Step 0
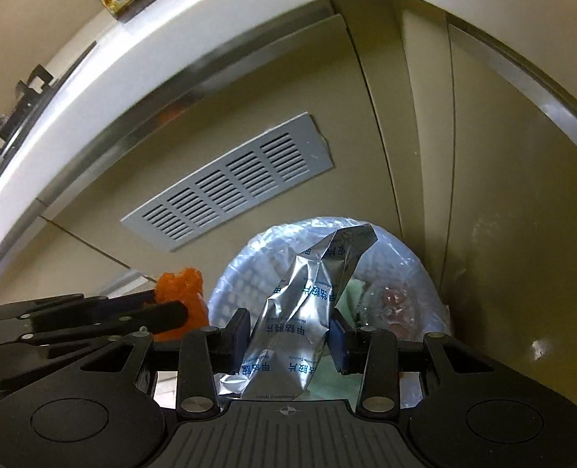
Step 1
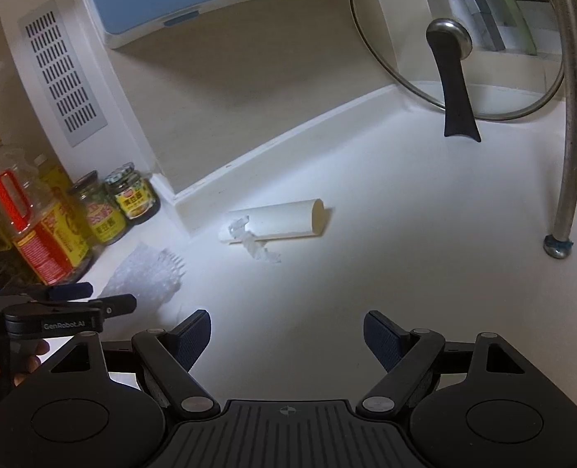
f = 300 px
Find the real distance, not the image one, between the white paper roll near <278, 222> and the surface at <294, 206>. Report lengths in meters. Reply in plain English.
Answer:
The estimated distance from the surface at <294, 206> to the white paper roll near <278, 222> is 0.023 meters.
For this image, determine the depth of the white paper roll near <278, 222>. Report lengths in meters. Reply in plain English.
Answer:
The white paper roll near <278, 222> has a depth from the camera of 0.313 meters.
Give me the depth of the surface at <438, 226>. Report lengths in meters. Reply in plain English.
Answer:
In camera coordinates, the surface at <438, 226> has a depth of 0.269 meters.
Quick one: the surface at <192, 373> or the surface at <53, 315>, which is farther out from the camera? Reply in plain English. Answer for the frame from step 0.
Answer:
As for the surface at <53, 315> and the surface at <192, 373>, the farther away is the surface at <53, 315>.
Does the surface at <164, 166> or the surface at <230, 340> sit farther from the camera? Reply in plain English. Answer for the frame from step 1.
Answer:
Between the surface at <230, 340> and the surface at <164, 166>, the one that lies farther from the camera is the surface at <164, 166>.
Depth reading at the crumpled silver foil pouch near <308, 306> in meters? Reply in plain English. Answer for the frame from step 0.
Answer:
The distance from the camera to the crumpled silver foil pouch near <308, 306> is 0.126 meters.
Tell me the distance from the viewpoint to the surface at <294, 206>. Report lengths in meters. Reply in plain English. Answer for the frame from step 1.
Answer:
The surface at <294, 206> lies at roughly 0.316 meters from the camera.
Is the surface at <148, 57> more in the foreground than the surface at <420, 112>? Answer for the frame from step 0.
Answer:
Yes.
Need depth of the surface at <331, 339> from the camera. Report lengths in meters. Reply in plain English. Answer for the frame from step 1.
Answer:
The distance from the camera to the surface at <331, 339> is 0.213 meters.
